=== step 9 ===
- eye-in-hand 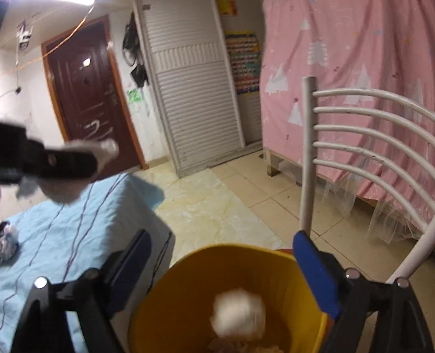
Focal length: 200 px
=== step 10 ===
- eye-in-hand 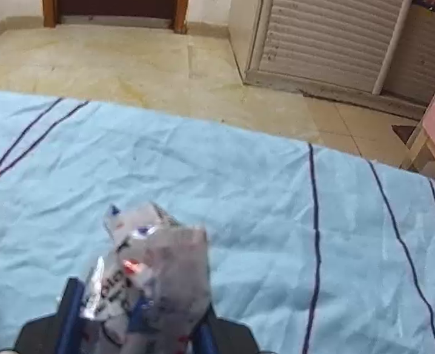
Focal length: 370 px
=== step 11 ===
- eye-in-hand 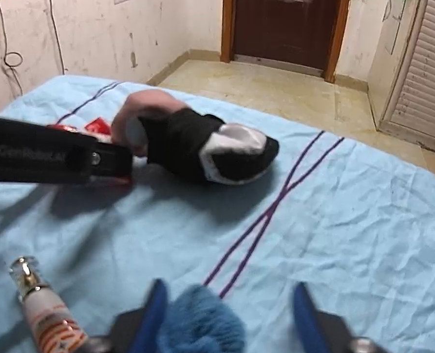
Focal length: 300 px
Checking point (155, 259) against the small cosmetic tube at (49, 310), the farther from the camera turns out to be point (155, 259).
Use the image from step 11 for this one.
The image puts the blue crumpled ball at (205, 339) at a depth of 0.09 metres.
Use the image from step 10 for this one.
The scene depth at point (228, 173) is 0.19 metres.
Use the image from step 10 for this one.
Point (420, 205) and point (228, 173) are 0.13 metres apart.
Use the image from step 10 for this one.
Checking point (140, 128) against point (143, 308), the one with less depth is point (143, 308).
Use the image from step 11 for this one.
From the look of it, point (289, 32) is 2.06 metres from the camera.
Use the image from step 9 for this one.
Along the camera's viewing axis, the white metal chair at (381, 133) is 0.24 metres out.
